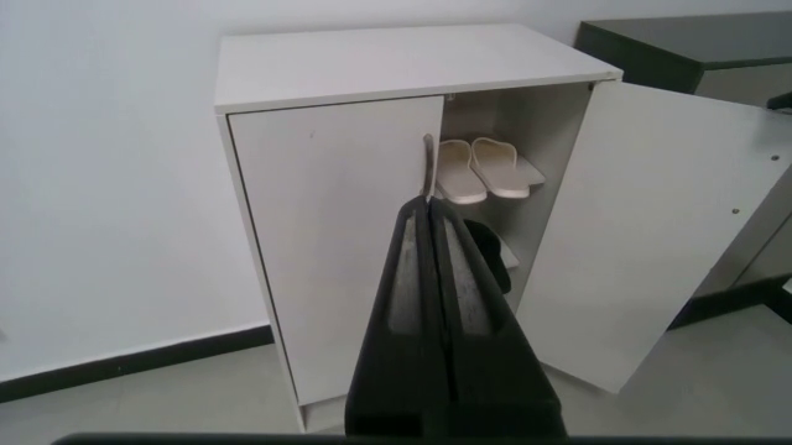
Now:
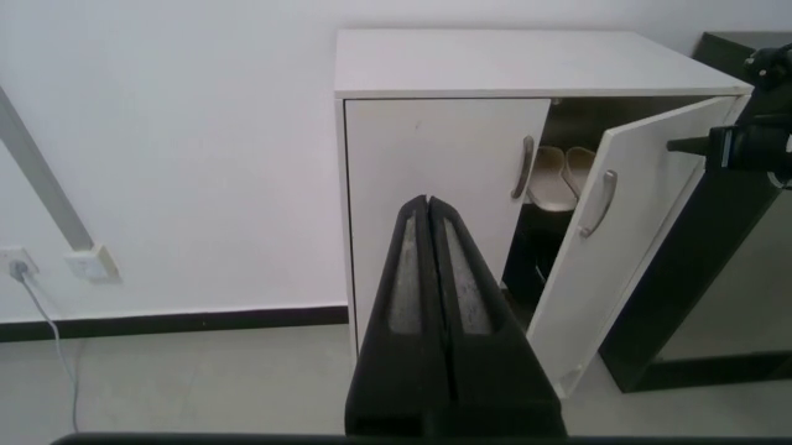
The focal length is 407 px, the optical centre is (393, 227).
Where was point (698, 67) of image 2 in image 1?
[577, 55]
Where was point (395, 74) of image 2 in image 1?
[281, 83]
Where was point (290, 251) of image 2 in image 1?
[208, 276]
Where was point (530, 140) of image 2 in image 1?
[429, 137]
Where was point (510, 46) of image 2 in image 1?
[402, 45]
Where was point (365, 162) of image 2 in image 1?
[262, 177]
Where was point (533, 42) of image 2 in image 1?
[425, 40]
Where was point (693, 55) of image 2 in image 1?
[574, 43]
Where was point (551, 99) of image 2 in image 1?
[443, 96]
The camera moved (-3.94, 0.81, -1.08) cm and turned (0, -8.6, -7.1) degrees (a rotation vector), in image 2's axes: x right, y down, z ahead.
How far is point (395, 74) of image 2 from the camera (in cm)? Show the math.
Match in image 1: (281, 83)
Lens distortion: small
Without the rotation = (281, 83) rotated by (0, 8.6, 7.1) degrees = (362, 78)
Shift in x = 362 - 395 = -33 px
Pixels from centre = 362 - 393 = -31 px
Depth = (focal length · move right - pixels from centre · move ahead) / shift = (407 · (-3.94) - (-31) · (-1.08)) / (-33) = (-1603.58 - 33.48) / (-33) = -1637.06 / (-33) = 49.6 cm
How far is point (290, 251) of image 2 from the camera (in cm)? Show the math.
Match in image 1: (208, 276)
Lens distortion: small
Without the rotation = (208, 276) rotated by (0, 8.6, 7.1) degrees = (273, 255)
Shift in x = 273 - 290 = -17 px
Pixels from centre = 273 - 393 = -120 px
Depth = (focal length · move right - pixels from centre · move ahead) / shift = (407 · (-3.94) - (-120) · (-1.08)) / (-17) = (-1603.58 - 129.6) / (-17) = -1733.18 / (-17) = 102.0 cm
